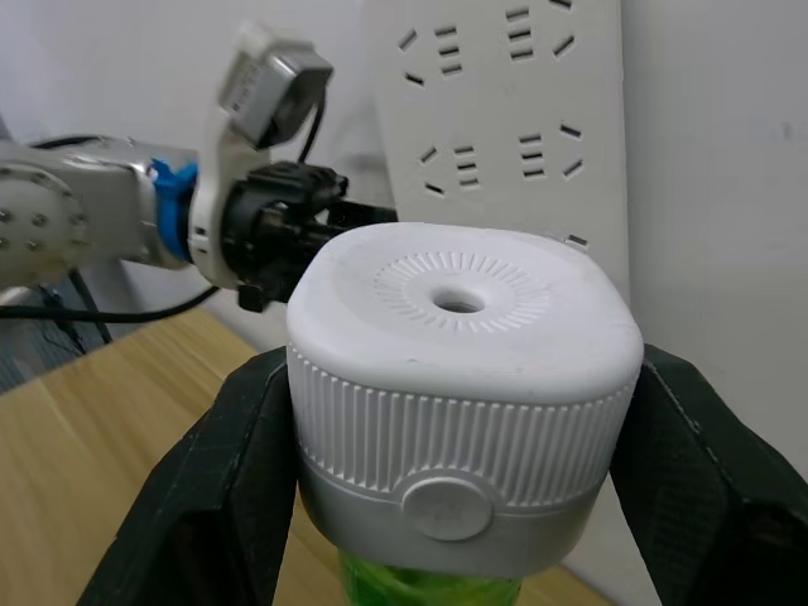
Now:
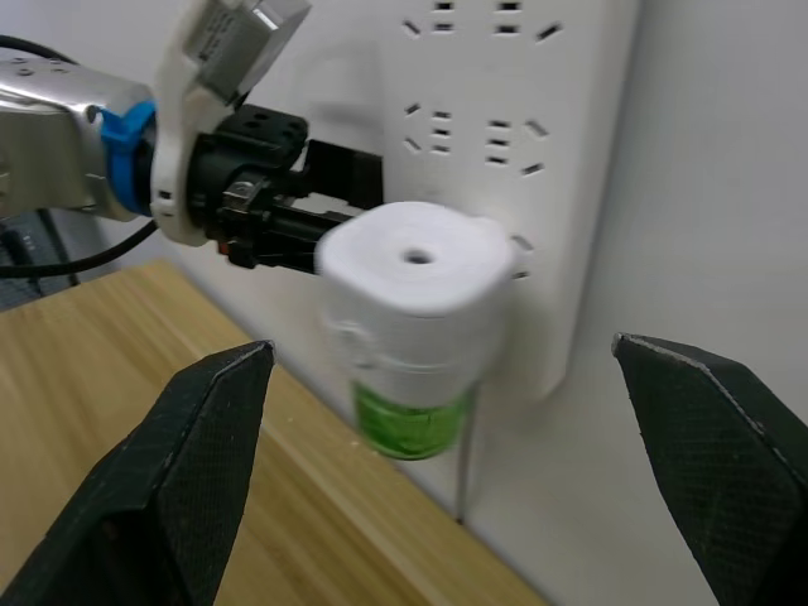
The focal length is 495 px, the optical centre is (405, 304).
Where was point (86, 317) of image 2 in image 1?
[133, 366]
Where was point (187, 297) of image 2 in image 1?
[223, 340]
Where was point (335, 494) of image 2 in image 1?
hidden
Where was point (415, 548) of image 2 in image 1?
hidden
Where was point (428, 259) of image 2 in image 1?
moved
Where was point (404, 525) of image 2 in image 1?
hidden
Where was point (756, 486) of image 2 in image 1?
on the gripper
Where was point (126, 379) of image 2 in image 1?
[176, 418]
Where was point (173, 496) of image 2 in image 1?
on the gripper
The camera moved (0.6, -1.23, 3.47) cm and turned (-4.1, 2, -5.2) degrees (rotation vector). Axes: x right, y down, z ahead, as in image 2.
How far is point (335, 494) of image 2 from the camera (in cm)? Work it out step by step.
In image 1: hidden, so can't triangulate
Depth ≈ 38.1 cm
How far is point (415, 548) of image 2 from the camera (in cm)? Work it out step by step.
In image 1: hidden, so can't triangulate
Depth ≈ 35.0 cm
